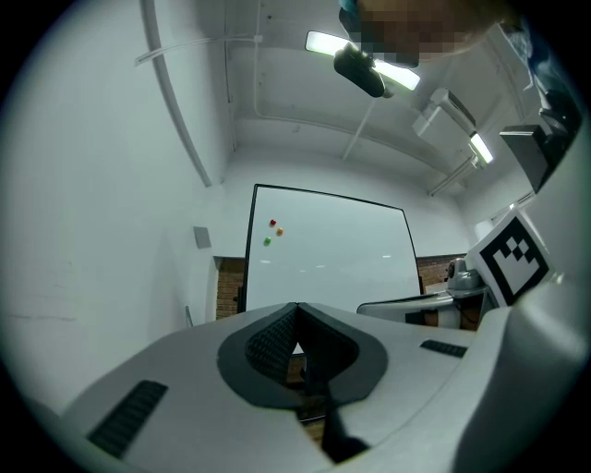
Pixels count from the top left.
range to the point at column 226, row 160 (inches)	55.1
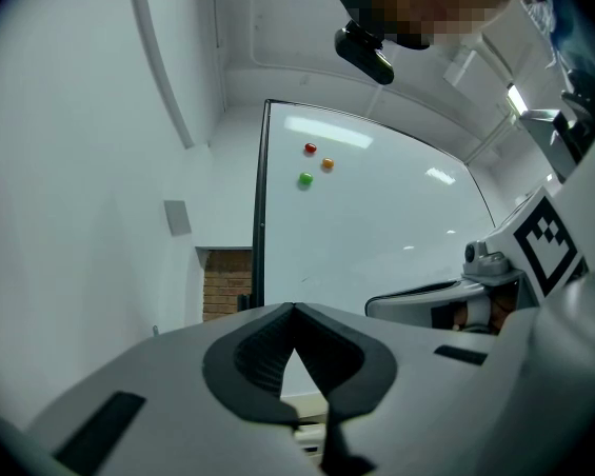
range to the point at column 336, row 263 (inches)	10.8
